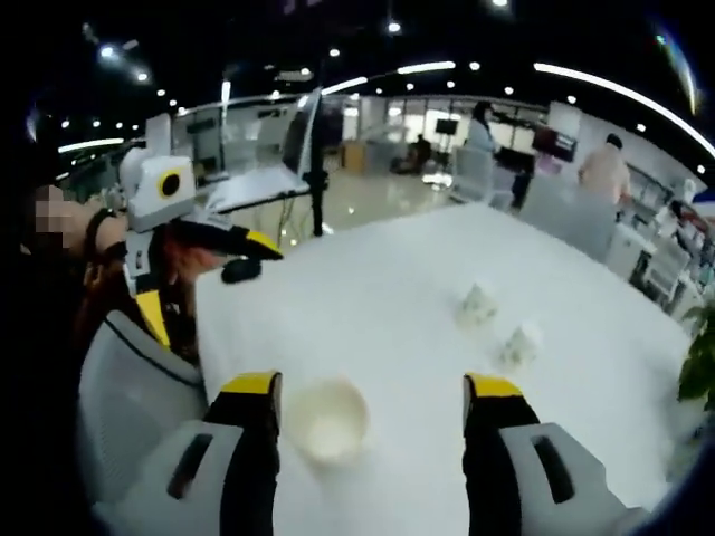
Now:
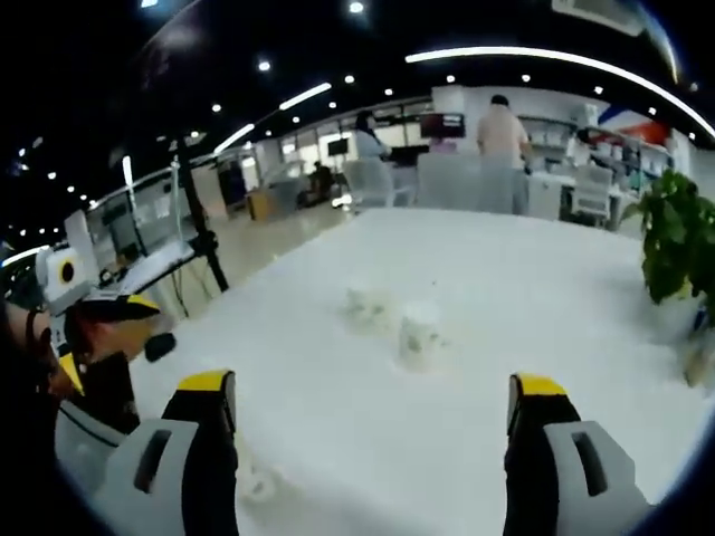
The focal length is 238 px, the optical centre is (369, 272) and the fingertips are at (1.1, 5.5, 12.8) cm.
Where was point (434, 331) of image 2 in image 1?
[536, 352]
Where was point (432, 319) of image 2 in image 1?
[537, 341]
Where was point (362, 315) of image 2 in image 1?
[475, 314]
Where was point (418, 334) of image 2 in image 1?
[522, 350]
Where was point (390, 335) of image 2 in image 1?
[490, 339]
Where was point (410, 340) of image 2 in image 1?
[514, 352]
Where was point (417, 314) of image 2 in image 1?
[528, 332]
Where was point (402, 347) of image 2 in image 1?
[504, 355]
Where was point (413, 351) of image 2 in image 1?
[513, 362]
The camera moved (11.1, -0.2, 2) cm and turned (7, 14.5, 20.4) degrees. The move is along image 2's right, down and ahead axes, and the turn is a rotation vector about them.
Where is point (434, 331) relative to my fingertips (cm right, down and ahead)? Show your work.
In image 1: (536, 352)
Lens distortion: too large to triangulate
Estimated depth ≈ 26.6 cm
Right of the camera ≈ 7.5 cm
Down from the camera ≈ 6.9 cm
From the fingertips = (right, down, depth) - fingertips = (7.5, 6.9, 26.6) - (1.1, 5.5, 12.8) = (6.4, 1.4, 13.8) cm
Is that point where the fingertips would close? no
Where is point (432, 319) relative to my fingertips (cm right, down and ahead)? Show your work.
In image 1: (537, 341)
Lens distortion: too large to triangulate
Estimated depth ≈ 27.0 cm
Right of the camera ≈ 7.4 cm
Down from the camera ≈ 5.6 cm
From the fingertips = (right, down, depth) - fingertips = (7.4, 5.6, 27.0) - (1.1, 5.5, 12.8) = (6.3, 0.1, 14.2) cm
Is that point where the fingertips would close? no
